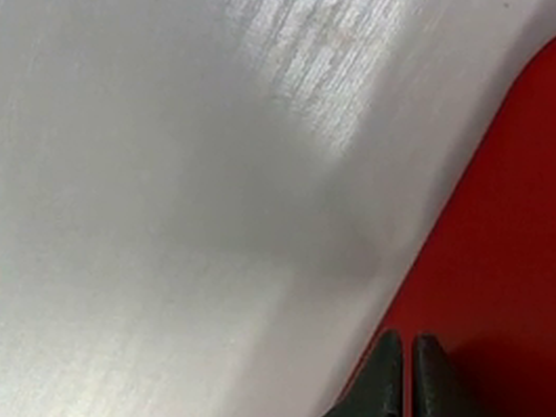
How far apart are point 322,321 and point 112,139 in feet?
0.184

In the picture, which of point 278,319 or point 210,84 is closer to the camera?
point 210,84

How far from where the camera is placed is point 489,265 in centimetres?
13.2

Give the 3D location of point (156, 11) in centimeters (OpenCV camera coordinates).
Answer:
(-1.6, -2.7, 11.8)

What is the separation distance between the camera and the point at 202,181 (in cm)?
13.5

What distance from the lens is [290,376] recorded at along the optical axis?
0.166 meters

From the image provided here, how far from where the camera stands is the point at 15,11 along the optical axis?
0.113 metres

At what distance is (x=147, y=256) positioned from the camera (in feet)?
0.460

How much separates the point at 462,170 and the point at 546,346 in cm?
4.3

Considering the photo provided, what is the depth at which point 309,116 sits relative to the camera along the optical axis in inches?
5.24

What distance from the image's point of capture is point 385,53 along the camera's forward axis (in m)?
0.130

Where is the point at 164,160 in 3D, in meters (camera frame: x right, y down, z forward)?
(-0.017, -0.007, 0.131)

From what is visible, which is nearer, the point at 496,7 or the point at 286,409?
the point at 496,7

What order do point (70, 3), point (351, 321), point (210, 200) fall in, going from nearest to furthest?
1. point (70, 3)
2. point (210, 200)
3. point (351, 321)

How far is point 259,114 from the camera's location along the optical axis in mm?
131

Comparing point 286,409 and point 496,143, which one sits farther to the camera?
point 286,409

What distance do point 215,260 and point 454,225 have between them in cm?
4.2

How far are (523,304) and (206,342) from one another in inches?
2.37

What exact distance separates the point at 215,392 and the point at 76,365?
0.027 metres

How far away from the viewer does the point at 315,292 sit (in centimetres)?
15.5

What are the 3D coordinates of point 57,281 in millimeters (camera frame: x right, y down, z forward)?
(-34, 12, 138)

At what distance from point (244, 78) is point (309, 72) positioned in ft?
0.033

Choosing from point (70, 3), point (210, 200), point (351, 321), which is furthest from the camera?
point (351, 321)
